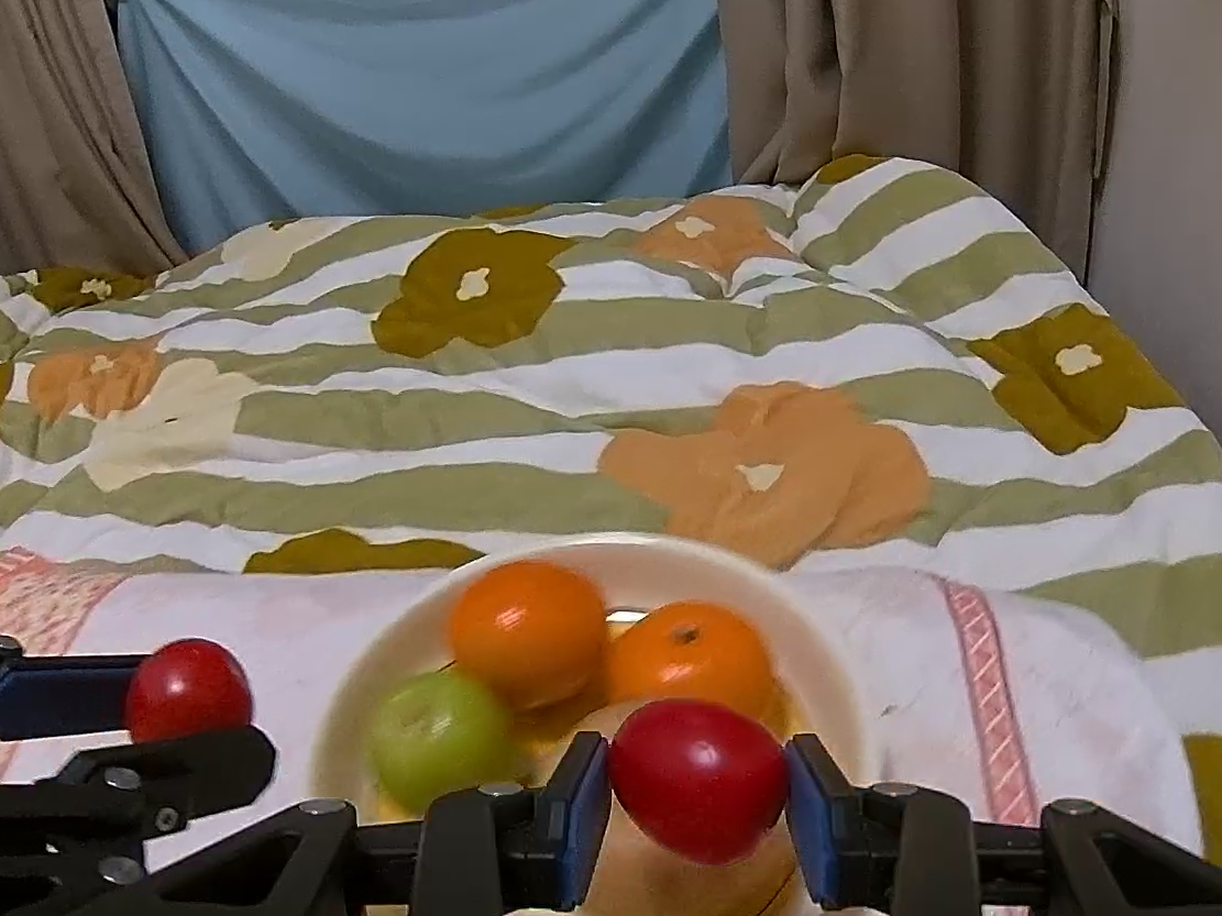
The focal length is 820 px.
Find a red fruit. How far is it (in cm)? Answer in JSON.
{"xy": [700, 773], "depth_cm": 12.9}
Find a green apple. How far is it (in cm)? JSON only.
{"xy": [443, 734], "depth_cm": 24.9}
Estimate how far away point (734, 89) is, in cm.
113.0
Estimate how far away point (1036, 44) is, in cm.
103.7
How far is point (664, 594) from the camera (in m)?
0.334
